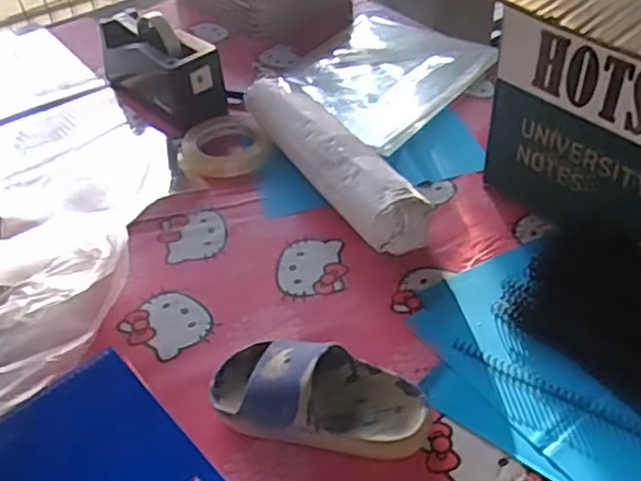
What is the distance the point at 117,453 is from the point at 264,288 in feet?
0.751

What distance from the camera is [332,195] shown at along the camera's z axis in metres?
0.707

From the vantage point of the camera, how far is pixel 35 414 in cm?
51.6

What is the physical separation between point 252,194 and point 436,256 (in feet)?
0.757

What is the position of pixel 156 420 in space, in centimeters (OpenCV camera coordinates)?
(-12.4, 13.6, 50.7)

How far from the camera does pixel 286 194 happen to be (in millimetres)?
777

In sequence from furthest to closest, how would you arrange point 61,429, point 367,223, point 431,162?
point 431,162, point 367,223, point 61,429

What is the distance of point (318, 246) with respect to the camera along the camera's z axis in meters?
0.710

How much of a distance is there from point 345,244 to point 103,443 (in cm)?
31.7

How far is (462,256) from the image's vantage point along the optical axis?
0.690m

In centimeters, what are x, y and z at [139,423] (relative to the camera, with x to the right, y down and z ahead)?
(-13.7, 13.8, 50.7)

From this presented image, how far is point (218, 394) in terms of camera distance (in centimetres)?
56.3

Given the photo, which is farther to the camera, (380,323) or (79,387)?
(380,323)

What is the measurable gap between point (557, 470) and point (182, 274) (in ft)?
1.303

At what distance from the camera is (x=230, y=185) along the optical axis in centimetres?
80.2

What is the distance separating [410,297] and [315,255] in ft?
0.374

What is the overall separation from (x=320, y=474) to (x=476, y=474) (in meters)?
0.119

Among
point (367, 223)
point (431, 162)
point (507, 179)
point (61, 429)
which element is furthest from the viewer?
point (431, 162)

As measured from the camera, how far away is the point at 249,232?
0.736m

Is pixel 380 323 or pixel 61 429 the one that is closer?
pixel 61 429

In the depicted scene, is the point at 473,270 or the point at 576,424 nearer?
the point at 576,424

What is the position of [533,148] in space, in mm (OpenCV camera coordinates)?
(215, -93, 674)

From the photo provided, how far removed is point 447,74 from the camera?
3.208ft
